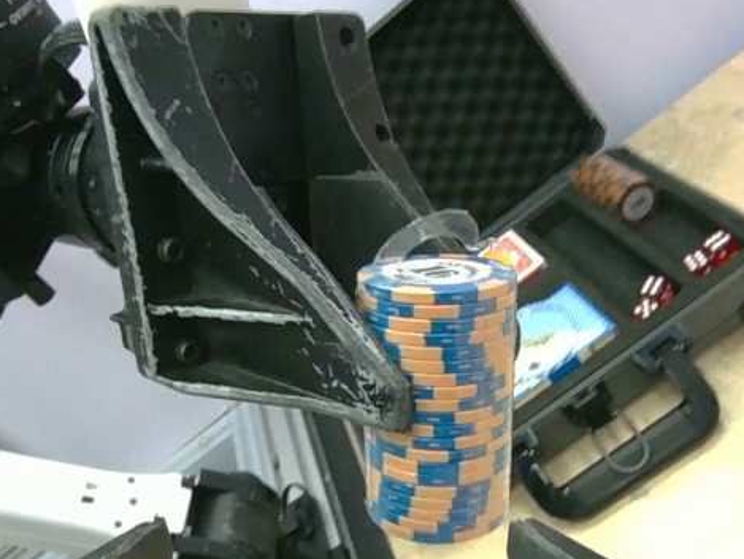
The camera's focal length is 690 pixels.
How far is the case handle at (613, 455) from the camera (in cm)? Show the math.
Real size ≈ 13.4 cm
Edge pixels: (546, 511), (704, 380)
Size in the image = √((704 − 546)² + (511 − 380)²) = 205 px
Depth = focal length × real size / size in the image = 690 × 13.4 / 205 = 45.1 cm
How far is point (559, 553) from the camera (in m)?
0.11
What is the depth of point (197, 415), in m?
0.81
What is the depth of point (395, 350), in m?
0.16
